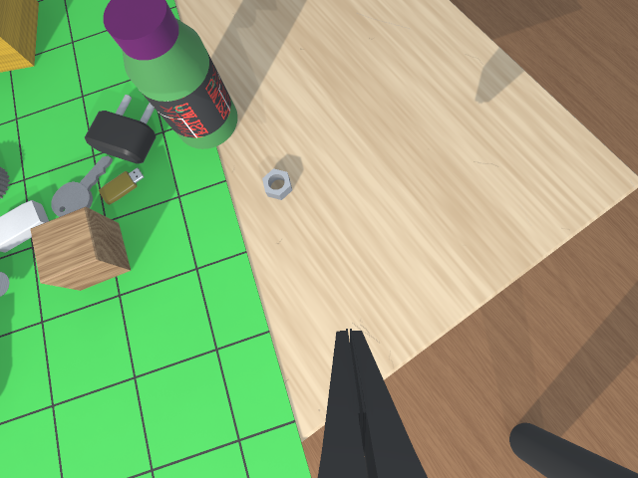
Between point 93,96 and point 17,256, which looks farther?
point 93,96

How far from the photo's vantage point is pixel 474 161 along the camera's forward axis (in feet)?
0.787

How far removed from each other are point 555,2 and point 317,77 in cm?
147.2

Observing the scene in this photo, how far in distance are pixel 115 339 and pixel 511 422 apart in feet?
3.492

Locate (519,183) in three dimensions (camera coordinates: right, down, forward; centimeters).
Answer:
(12.1, -3.3, 23.4)

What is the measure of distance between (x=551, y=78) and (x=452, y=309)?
132.9 centimetres

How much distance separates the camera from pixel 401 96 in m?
0.256

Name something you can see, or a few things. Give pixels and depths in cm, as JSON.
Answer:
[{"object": "bottle", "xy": [172, 71], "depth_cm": 19.2}, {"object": "nut", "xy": [272, 178], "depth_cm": 24.4}, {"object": "key", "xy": [79, 191], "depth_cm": 25.3}, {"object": "plug", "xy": [121, 185], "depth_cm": 24.9}, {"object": "cube", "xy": [79, 250], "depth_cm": 21.0}]

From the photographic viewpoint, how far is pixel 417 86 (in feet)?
0.842

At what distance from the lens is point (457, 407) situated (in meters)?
1.015

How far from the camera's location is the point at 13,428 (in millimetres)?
222

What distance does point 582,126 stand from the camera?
0.239 metres

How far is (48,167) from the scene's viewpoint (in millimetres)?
264

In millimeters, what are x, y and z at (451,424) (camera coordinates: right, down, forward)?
(342, 482, 1006)

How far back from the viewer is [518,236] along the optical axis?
0.226 m

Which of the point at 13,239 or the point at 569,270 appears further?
the point at 569,270

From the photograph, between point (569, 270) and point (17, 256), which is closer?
point (17, 256)

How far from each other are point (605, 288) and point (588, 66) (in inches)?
27.87
